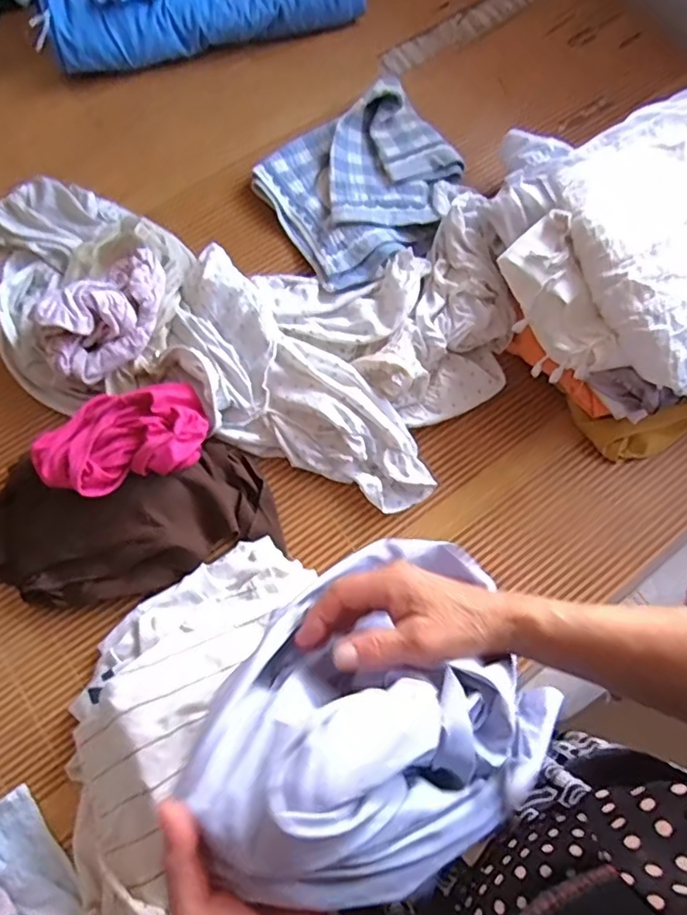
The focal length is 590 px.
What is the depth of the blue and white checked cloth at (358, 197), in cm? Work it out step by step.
Edges: (293, 244), (443, 136)
Real span ≈ 25.3 cm
Span in the image = sqrt((443 - 293)^2 + (244 - 136)^2) = 185 px
Depth = focal length * real span / span in the image = 590 * 25.3 / 185 = 80.7 cm
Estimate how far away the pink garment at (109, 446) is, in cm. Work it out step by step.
Edges: (34, 469), (205, 412)
Real span ≈ 19.5 cm
Span in the image = sqrt((205 - 34)^2 + (469 - 412)^2) = 180 px
Depth = focal length * real span / span in the image = 590 * 19.5 / 180 = 63.9 cm
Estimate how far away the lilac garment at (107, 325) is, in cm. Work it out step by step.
Edges: (40, 342), (166, 281)
Real span ≈ 16.0 cm
Span in the image = sqrt((166 - 40)^2 + (342 - 281)^2) = 140 px
Depth = focal length * real span / span in the image = 590 * 16.0 / 140 = 67.4 cm
